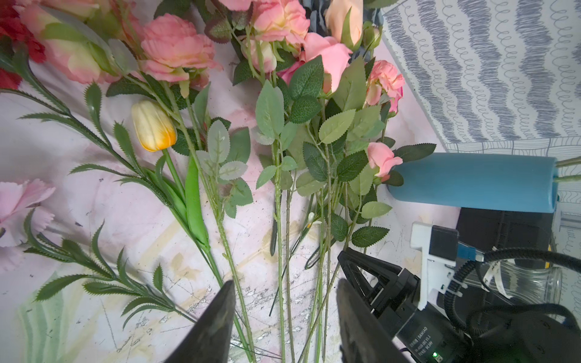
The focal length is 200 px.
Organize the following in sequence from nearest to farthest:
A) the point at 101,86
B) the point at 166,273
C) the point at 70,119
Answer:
the point at 70,119, the point at 101,86, the point at 166,273

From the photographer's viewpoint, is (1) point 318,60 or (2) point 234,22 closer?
(2) point 234,22

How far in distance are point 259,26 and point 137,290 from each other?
262 mm

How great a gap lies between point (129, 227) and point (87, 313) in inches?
3.16

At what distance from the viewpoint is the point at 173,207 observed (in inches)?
8.26

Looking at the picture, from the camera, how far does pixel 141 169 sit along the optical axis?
19.3cm

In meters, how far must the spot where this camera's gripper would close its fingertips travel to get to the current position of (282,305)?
0.242

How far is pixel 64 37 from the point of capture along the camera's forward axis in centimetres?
14.1

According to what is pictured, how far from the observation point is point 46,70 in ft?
0.546

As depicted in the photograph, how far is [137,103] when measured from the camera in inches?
7.13

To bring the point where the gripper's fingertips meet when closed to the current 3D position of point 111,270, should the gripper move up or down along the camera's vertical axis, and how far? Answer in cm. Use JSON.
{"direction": "down", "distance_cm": 3.0}

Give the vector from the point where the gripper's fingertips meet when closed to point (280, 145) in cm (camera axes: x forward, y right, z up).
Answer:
(13.6, -0.7, 8.4)

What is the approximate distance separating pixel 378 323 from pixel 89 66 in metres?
0.242

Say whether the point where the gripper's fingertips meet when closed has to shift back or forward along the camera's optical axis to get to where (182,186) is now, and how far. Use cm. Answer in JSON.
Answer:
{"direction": "forward", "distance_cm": 11.9}

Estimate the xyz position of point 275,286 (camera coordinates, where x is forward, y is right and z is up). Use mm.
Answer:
(303, -15, -152)

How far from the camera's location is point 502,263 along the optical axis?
43.5 cm

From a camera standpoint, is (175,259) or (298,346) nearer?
(175,259)

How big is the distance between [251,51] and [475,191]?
372 millimetres

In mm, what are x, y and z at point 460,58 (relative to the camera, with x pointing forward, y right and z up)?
(399, 343, 217)

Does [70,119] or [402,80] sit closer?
[70,119]

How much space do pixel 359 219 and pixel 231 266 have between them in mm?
194

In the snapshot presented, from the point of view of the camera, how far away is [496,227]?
0.575m

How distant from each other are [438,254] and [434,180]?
0.556ft

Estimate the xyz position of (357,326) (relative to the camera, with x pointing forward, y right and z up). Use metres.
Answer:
(0.071, 0.025, -0.049)

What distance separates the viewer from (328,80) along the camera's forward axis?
21.8cm

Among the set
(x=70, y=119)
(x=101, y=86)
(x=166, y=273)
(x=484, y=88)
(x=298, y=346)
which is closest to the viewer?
(x=70, y=119)

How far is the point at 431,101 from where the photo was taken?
510 mm
